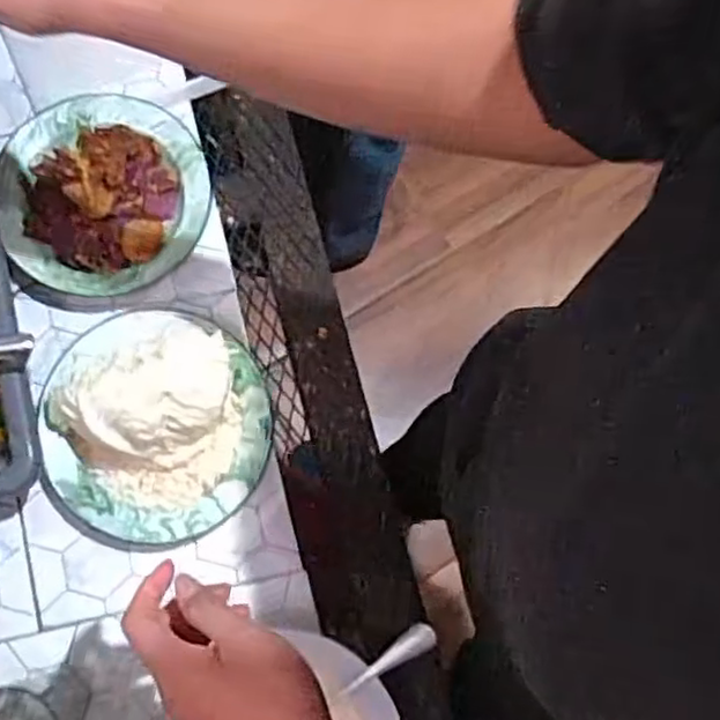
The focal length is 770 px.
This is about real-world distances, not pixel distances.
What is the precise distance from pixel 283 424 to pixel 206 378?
0.133 metres

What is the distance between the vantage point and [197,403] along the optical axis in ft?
2.057

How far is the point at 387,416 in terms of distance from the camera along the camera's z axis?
1.540m

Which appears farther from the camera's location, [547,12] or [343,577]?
[343,577]

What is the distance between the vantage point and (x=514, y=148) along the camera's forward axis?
45.2 cm

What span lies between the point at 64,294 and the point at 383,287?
2.975ft

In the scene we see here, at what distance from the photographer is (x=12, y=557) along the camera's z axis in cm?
67.2

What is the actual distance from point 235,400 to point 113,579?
0.203 m

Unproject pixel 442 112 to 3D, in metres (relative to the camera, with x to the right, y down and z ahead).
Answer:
(0.043, -0.139, 0.448)

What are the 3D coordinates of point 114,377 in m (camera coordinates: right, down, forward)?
(-0.207, 0.014, 0.627)

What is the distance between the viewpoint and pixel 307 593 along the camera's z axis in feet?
2.337

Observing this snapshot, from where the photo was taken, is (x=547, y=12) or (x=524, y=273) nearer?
(x=547, y=12)

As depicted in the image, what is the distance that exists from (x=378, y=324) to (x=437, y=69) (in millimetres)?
1130

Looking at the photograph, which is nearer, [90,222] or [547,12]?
[547,12]

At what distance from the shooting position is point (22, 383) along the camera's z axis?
61.5 cm

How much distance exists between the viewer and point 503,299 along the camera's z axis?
1592mm

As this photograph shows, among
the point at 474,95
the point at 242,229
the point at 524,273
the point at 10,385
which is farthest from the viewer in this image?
the point at 524,273

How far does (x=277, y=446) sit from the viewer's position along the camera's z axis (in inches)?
29.38

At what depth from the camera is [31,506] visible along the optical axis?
2.250 ft

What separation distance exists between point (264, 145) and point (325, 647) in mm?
498

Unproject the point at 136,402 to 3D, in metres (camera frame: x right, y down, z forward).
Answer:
(-0.184, 0.035, 0.613)

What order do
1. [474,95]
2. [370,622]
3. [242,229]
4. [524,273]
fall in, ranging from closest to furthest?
[474,95], [370,622], [242,229], [524,273]

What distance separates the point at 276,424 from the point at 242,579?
150mm
